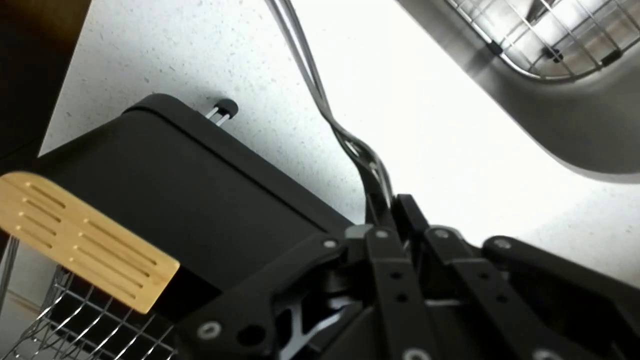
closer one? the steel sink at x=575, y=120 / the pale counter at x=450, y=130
The pale counter.
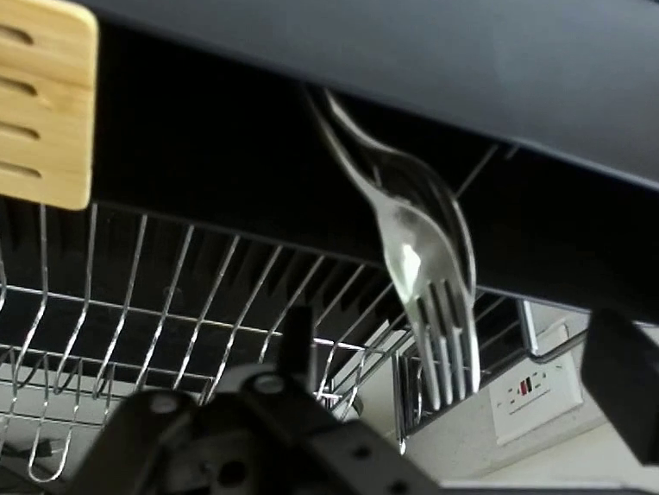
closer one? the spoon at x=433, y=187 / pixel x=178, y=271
The spoon at x=433, y=187.
